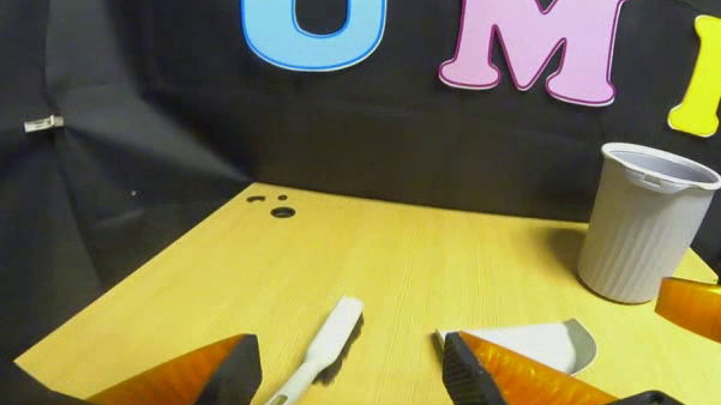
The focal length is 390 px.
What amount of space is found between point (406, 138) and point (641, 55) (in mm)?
508

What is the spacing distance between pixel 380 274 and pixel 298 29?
506 mm

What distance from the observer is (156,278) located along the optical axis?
0.55m

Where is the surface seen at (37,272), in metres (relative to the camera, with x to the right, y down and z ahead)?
(-0.686, 0.195, 0.599)

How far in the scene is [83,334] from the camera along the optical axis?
39.8 cm

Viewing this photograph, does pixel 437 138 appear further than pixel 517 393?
Yes

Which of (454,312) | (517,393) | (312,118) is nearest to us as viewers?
(517,393)

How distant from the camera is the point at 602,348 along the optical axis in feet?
1.43

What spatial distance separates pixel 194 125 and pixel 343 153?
34.6 cm

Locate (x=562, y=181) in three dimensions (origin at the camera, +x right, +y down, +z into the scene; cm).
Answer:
(41.6, -4.1, 71.5)

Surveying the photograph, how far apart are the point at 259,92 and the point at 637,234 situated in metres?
0.73

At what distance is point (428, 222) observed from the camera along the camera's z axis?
0.79m

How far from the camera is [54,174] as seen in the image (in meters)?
0.62

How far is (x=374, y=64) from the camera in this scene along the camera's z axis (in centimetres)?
65.3

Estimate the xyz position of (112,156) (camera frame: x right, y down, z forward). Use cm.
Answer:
(-55.2, -10.5, 72.2)

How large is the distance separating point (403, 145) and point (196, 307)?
0.50 meters

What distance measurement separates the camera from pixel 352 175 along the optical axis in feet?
2.69

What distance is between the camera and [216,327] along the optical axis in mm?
475

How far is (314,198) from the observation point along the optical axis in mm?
878

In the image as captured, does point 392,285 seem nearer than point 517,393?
No

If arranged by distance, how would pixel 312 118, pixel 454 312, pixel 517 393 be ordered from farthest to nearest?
pixel 312 118 → pixel 454 312 → pixel 517 393

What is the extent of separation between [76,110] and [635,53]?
1.12 metres
